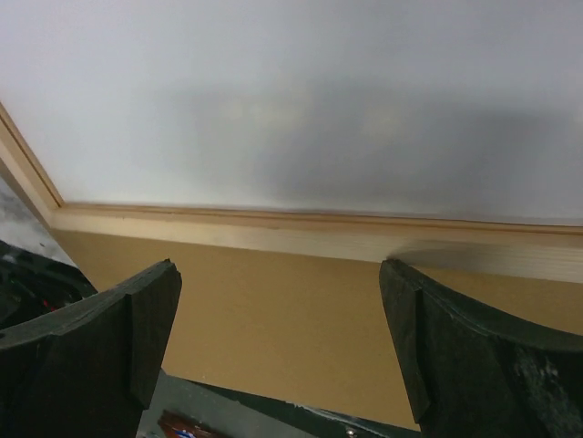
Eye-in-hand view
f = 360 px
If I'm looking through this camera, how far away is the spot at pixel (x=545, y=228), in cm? About 13.5 cm
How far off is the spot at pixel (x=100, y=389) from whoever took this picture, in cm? About 8.7 cm
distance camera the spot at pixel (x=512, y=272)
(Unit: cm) About 14.2 cm
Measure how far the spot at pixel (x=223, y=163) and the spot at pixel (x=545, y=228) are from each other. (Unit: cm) About 14.5 cm
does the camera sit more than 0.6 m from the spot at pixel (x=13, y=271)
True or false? False
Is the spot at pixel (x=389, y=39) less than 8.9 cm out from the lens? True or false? False
